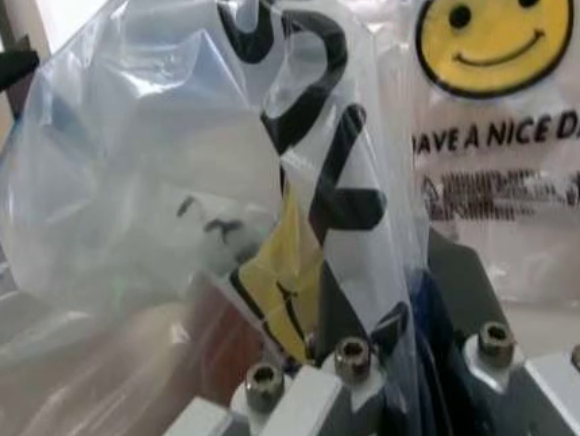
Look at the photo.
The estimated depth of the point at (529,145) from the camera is 34 cm.
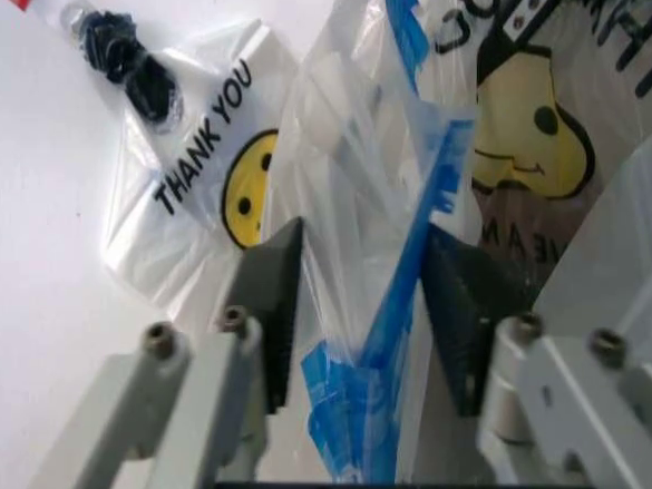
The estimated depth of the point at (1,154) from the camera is 34 cm.
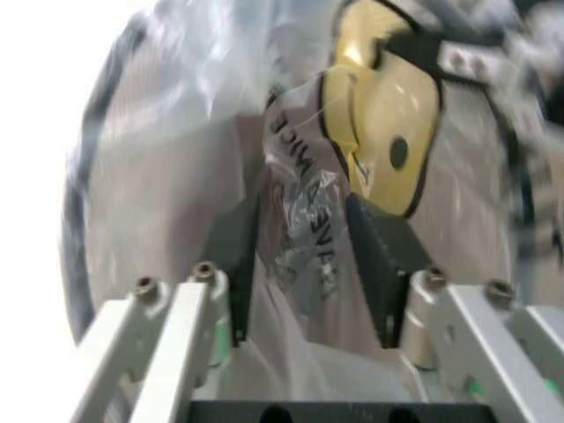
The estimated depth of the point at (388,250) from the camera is 10 cm.
